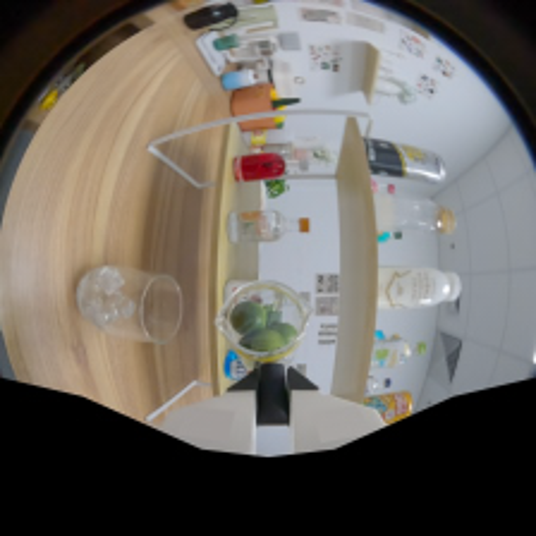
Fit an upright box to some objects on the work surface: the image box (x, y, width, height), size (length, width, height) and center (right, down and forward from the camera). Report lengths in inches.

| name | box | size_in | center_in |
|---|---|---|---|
| clear glass cup | [77, 266, 105, 79] | [2.5, 2.5, 5.4] | [-6.2, 1.3, 6.7] |

